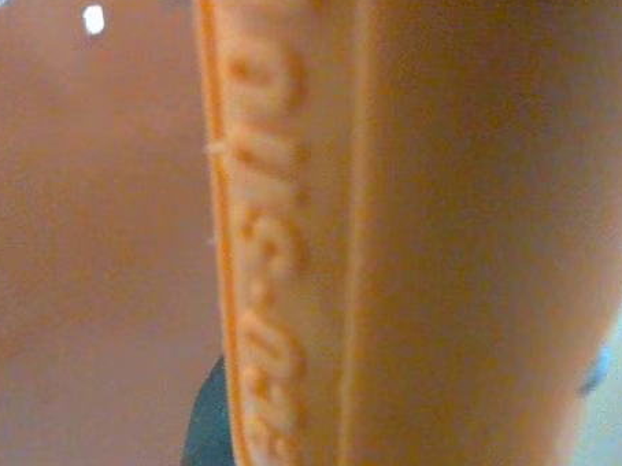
depth to point (562, 332) (mm): 53
camera-to-point (533, 122) distance (mm): 46
camera range to point (254, 274) (mm): 59
point (518, 77) depth value (mm): 44
point (533, 122) to point (291, 108) straight line (mm): 20
point-to-point distance point (493, 462)–point (518, 77) (mm): 38
distance from point (254, 274) to point (367, 21) (mm): 27
